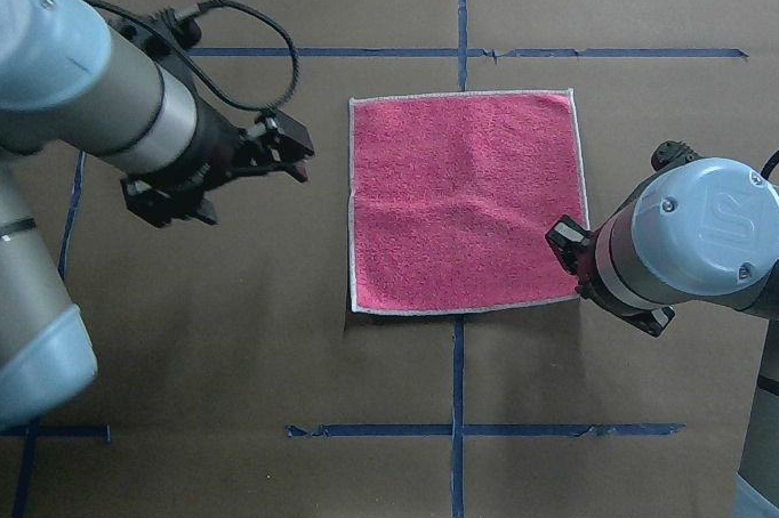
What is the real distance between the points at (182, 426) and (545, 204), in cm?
41.2
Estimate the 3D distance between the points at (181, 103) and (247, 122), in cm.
31.8
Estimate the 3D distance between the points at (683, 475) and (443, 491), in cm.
22.3
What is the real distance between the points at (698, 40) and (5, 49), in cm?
69.4
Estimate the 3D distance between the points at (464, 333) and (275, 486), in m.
0.222
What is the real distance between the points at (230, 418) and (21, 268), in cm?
33.6
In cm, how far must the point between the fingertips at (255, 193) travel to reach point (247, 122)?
15.6
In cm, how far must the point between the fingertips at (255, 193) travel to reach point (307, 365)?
17.9
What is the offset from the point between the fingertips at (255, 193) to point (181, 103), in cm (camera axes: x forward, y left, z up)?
-18.3, 0.0, 7.3
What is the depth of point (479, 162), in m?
0.845
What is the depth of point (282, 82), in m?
0.885
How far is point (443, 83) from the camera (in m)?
0.884
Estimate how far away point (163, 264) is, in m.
0.812
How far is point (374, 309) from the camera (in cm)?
78.9
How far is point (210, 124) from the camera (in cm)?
58.8
